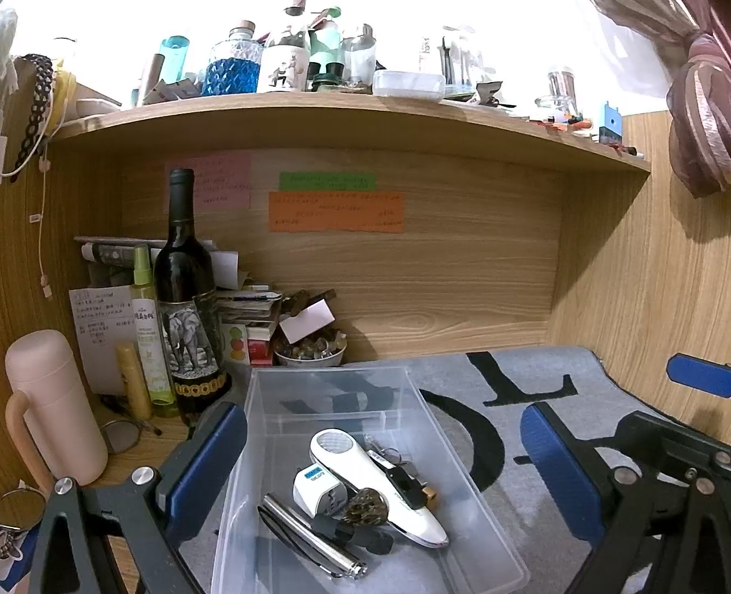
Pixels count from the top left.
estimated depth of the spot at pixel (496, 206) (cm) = 53
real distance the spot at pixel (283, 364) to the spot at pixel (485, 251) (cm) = 38
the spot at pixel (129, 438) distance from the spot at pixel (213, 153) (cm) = 42
